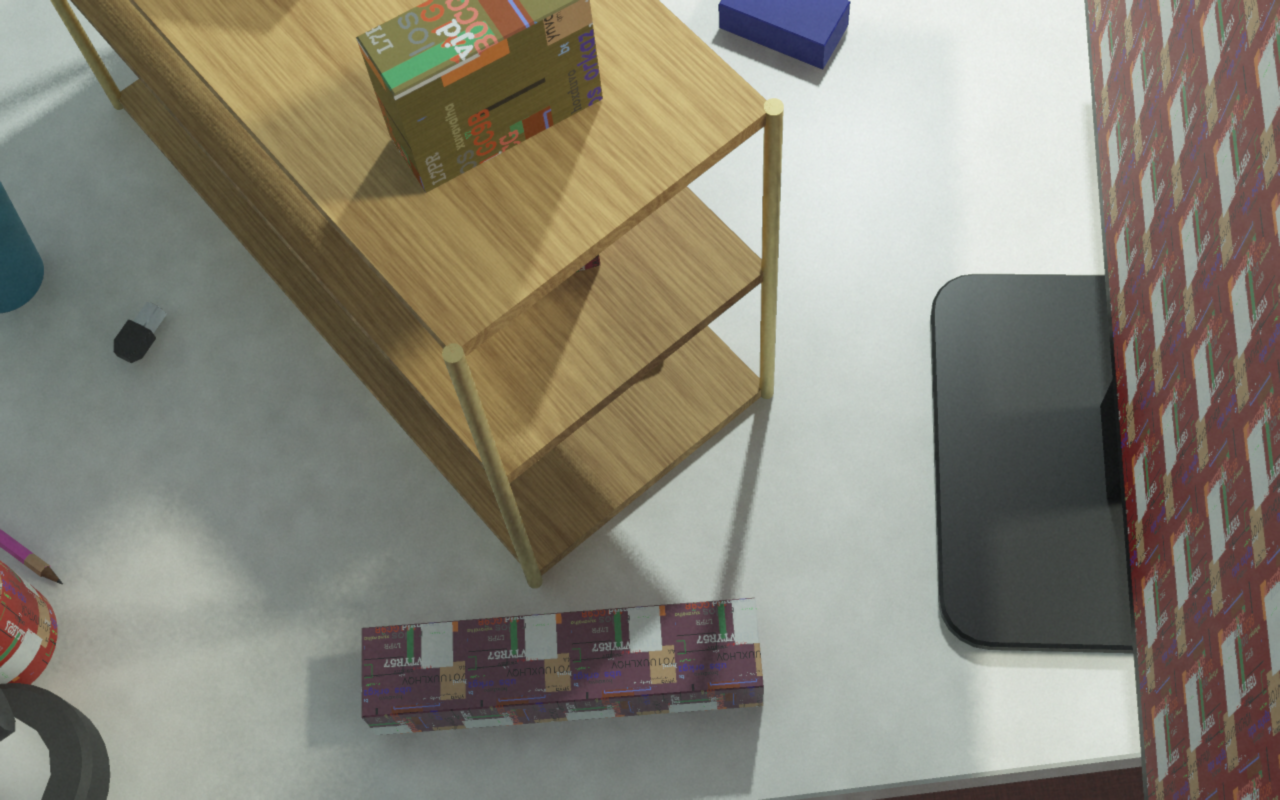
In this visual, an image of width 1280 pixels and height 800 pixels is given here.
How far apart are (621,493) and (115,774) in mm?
305

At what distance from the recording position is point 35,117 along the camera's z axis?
108.3 cm

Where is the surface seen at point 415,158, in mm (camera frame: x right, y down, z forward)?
(-88, -95, 684)

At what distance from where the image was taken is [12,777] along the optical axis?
0.838 metres

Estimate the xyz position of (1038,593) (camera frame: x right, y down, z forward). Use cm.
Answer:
(21.0, 10.2, 91.3)

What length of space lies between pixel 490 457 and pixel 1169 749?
31.9 cm

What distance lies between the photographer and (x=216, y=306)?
1.022 m

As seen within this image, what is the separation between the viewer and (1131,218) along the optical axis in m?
0.834

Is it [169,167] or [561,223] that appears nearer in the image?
[561,223]

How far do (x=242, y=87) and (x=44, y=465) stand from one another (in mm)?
348

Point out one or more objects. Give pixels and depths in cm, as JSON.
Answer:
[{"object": "box", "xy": [479, 77], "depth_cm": 66.3}, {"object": "plug", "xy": [138, 333], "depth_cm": 100.5}]

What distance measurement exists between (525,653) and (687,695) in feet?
0.279

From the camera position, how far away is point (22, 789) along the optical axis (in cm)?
85.1

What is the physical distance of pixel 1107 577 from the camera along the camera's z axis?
3.001 feet

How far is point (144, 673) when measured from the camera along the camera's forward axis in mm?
933

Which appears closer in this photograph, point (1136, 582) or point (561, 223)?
point (561, 223)

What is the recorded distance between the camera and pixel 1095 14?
0.932 m

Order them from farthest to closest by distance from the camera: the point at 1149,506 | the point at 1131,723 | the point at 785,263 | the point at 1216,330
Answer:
the point at 785,263 → the point at 1131,723 → the point at 1149,506 → the point at 1216,330
